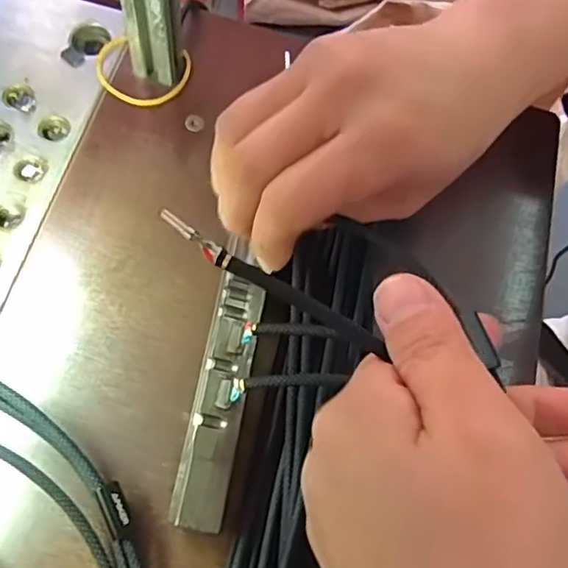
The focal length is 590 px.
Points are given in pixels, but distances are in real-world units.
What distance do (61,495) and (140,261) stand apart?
9.9 cm

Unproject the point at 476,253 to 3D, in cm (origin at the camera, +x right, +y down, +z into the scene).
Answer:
(12.3, -1.9, 37.5)

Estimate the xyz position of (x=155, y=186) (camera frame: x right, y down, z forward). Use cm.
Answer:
(-5.9, -4.5, 27.2)

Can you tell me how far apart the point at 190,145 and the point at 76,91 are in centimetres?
6.2

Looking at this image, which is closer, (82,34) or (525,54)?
(525,54)

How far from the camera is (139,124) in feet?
0.937

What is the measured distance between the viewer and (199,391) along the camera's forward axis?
0.743ft

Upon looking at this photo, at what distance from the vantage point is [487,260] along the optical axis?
375mm

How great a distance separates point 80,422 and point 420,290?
0.149m

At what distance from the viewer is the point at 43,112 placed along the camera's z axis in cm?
28.1

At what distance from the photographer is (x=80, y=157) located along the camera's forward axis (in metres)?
0.275

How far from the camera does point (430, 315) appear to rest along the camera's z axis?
0.151 m

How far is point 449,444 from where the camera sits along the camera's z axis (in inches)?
4.82

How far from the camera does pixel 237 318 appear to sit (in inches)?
9.31

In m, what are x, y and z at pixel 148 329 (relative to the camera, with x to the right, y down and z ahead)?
(-0.057, 0.019, 0.249)

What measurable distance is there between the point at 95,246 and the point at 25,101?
0.084 metres

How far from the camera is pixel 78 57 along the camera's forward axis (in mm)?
294

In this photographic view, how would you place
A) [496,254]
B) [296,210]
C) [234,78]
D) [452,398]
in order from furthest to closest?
[496,254]
[234,78]
[296,210]
[452,398]

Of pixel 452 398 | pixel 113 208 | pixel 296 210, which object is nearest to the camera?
pixel 452 398

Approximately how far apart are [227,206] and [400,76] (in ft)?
0.239

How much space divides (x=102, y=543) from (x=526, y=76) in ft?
0.782

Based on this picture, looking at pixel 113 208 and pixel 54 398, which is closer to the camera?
pixel 54 398

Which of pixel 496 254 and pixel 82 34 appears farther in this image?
pixel 496 254
